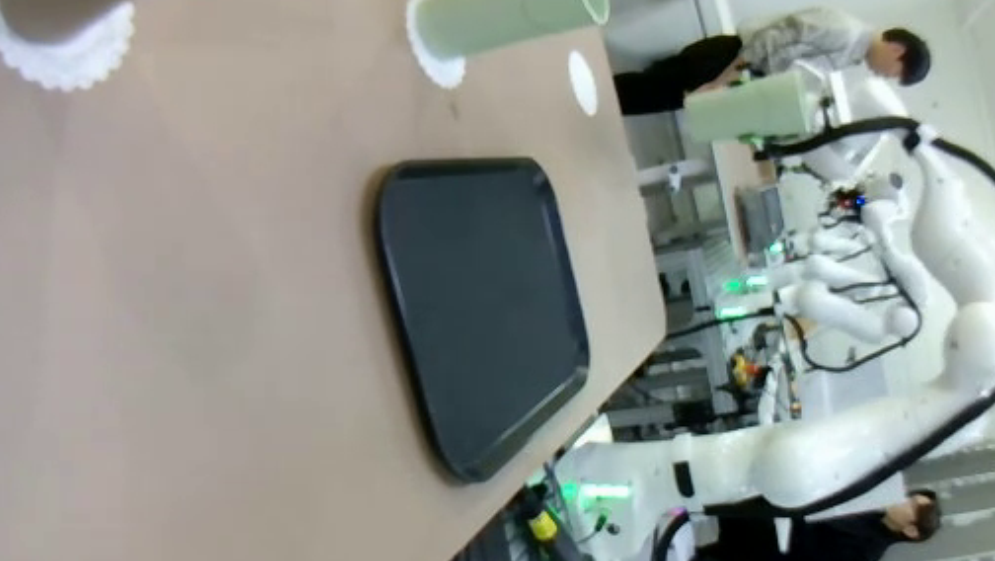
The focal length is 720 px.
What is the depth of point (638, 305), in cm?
108.4
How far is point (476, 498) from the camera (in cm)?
58.3
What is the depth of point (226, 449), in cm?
35.2
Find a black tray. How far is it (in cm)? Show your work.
Position in the image: (466, 230)
Endpoints: (451, 160), (518, 450)
Span in pixels = sqrt((518 - 451)^2 + (450 - 160)^2) = 298 px
Actual span: about 26.4 cm
Distance from the camera = focal length * actual span / span in pixels = 720 * 26.4 / 298 = 63.8 cm
